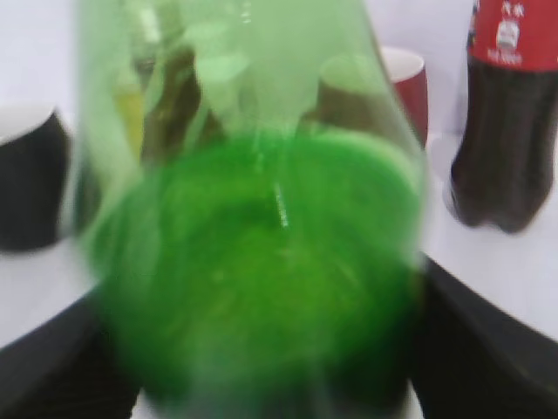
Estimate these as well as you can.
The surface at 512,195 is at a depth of 26.0 cm.
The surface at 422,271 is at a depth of 10.4 cm.
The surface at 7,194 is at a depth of 26.6 cm.
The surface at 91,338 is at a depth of 8.0 cm.
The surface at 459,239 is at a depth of 27.4 cm.
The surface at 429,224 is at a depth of 28.9 cm.
